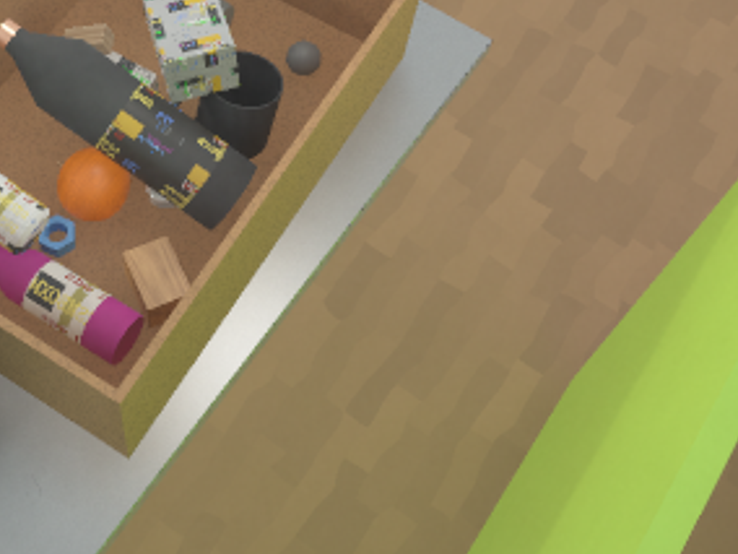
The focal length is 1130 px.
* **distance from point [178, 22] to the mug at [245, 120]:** 136mm
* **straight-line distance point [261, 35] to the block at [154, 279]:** 384mm
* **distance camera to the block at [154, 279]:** 1180mm
